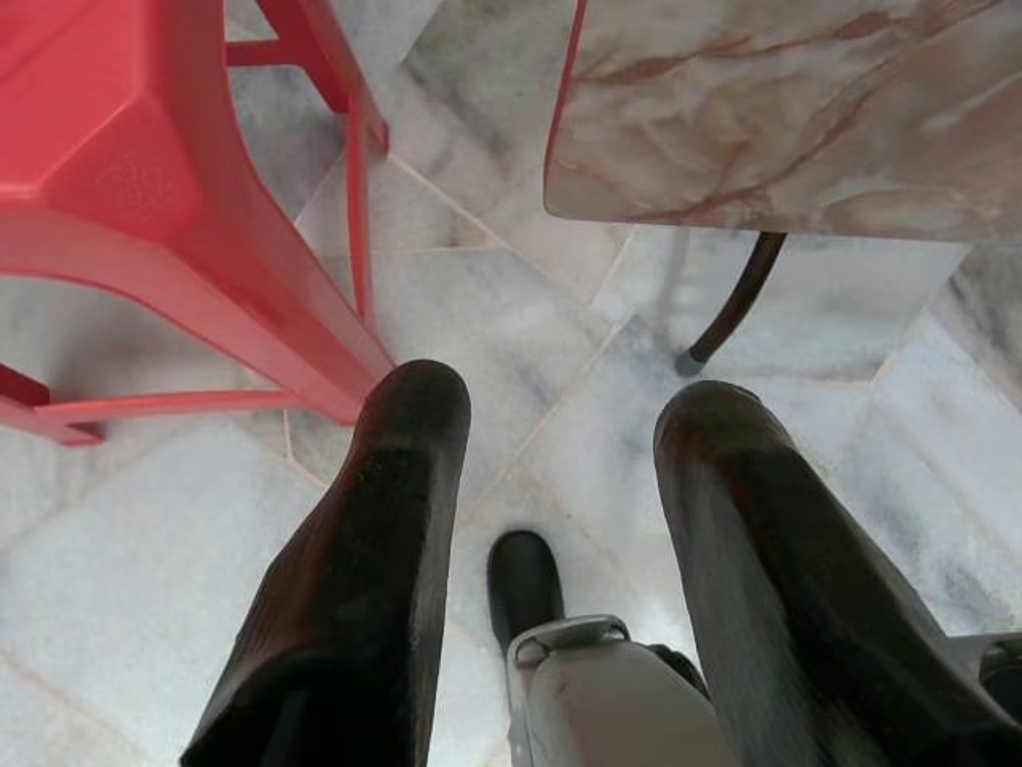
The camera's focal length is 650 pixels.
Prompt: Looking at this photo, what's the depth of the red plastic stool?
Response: 9.2 inches.

